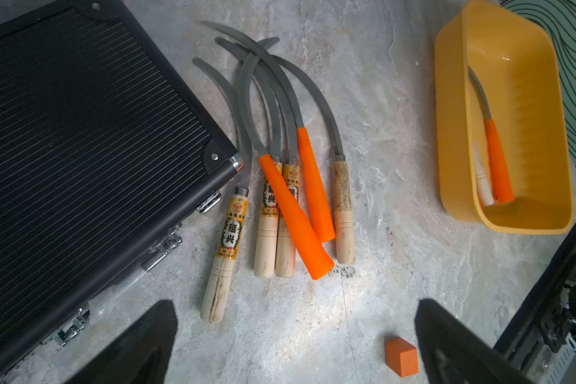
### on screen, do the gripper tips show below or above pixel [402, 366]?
above

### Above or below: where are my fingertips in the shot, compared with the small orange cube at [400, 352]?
above

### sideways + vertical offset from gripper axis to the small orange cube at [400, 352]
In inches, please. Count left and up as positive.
-5.4, -10.2

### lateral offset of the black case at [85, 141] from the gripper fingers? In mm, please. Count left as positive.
+176

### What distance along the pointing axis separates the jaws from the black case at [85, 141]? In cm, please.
13.2

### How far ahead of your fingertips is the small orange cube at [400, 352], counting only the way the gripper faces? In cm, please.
12.3

